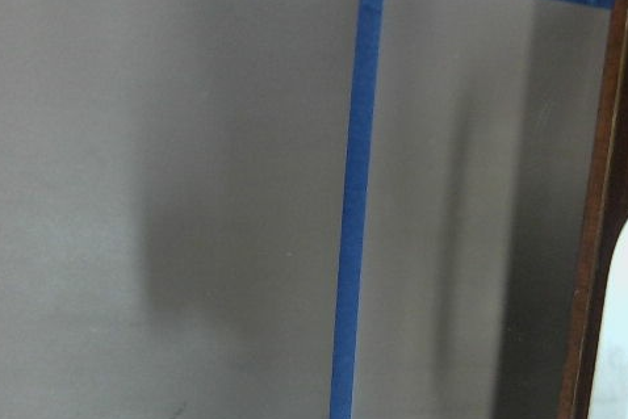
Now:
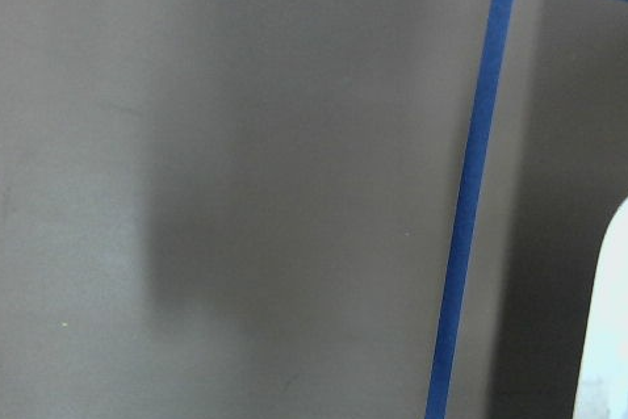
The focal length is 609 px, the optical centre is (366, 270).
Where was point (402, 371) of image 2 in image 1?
[298, 397]
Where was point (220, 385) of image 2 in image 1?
out of view
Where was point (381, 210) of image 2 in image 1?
[258, 231]
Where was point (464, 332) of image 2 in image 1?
[362, 353]
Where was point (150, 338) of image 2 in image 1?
[13, 383]
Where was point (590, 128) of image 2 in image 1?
[482, 128]
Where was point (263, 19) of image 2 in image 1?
[105, 35]
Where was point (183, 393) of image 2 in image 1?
out of view
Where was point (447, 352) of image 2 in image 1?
[345, 374]
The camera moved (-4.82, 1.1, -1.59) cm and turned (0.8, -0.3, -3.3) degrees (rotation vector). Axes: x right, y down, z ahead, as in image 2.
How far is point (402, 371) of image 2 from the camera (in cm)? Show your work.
Same point in image 1: (298, 397)
Lens distortion: small
With the camera's turn undone = (298, 397) rotated by (-0.8, 0.3, 3.3) degrees = (294, 402)
Disparity in x = 294 - 402 = -108 px
Pixels from centre = 294 - 366 = -72 px
Depth = (focal length · move right - pixels from centre · move ahead) / disparity = (609 · (-4.82) - (-72) · (-1.59)) / (-108) = (-2935.38 - 114.48) / (-108) = -3049.86 / (-108) = 28.2 cm
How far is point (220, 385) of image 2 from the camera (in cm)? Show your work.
Same point in image 1: out of view, so can't triangulate
Estimated depth ≈ 25.9 cm
